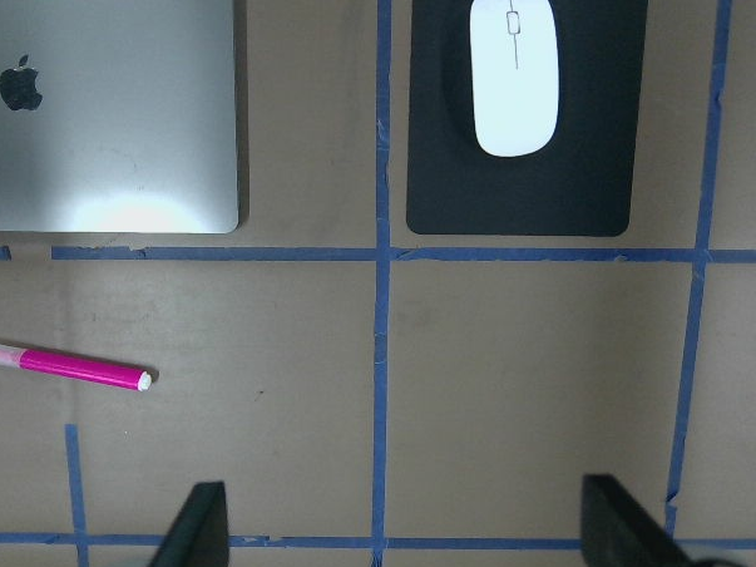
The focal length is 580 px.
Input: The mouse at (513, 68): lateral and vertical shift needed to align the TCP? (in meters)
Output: right 0.09 metres; up 0.17 metres
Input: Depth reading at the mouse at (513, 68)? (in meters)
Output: 0.39 metres
